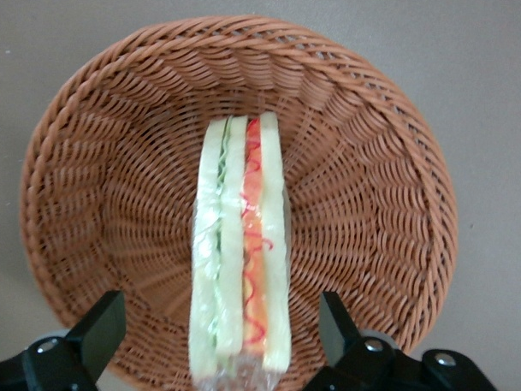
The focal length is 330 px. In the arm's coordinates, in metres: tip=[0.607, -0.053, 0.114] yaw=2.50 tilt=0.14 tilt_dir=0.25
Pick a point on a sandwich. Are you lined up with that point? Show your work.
Sandwich: at (240, 254)
Going straight down, the gripper lands at: (224, 296)
Offset right in the picture ≈ 0.007 m
Offset up in the picture ≈ 0.017 m
Picture right, in the arm's axes = (cos(yaw), sin(yaw)) = (cos(2.50), sin(2.50)) = (-0.801, 0.598)
Picture up, in the arm's axes = (-sin(yaw), cos(yaw)) = (-0.598, -0.801)
Move = offset right · picture right + offset up · picture up = 0.007 · (-0.801, 0.598) + 0.017 · (-0.598, -0.801) = (-0.016, -0.009) m
Goal = tip + move = (0.607, -0.053) + (-0.016, -0.009) = (0.591, -0.062) m
Distance to move = √((-0.016)² + (-0.009)²) = 0.018 m
Lined up (within 0.02 m)? 0.018 < 0.02, so yes
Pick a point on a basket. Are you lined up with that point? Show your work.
Basket: at (102, 151)
Going straight down, the gripper lands at: (224, 296)
Offset right in the picture ≈ -0.105 m
Offset up in the picture ≈ 0.057 m
Picture right, in the arm's axes = (cos(yaw), sin(yaw)) = (cos(2.50), sin(2.50)) = (-0.801, 0.598)
Picture up, in the arm's axes = (-sin(yaw), cos(yaw)) = (-0.598, -0.801)
Move = offset right · picture right + offset up · picture up = -0.105 · (-0.801, 0.598) + 0.057 · (-0.598, -0.801) = (0.050, -0.108) m
Goal = tip + move = (0.607, -0.053) + (0.050, -0.108) = (0.657, -0.161) m
Distance to move = √(0.050² + (-0.108)²) = 0.119 m
Lined up (within 0.02 m)? 0.119 ≥ 0.02, so no
